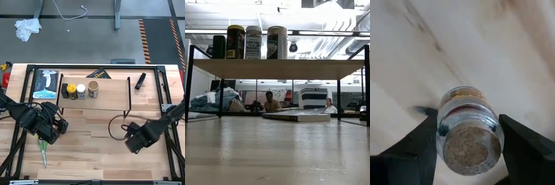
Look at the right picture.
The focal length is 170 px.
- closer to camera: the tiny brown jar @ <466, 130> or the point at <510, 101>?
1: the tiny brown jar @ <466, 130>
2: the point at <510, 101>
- 1
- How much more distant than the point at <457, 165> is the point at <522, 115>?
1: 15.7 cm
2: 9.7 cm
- 1
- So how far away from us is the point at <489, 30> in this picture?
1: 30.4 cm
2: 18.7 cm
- 2
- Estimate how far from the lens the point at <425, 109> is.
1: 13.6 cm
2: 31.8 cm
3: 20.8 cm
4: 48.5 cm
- 3
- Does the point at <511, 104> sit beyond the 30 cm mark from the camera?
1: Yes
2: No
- 2
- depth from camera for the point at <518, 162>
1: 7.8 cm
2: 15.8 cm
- 1
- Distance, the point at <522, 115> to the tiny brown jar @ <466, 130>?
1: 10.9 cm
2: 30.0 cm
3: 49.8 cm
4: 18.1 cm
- 4
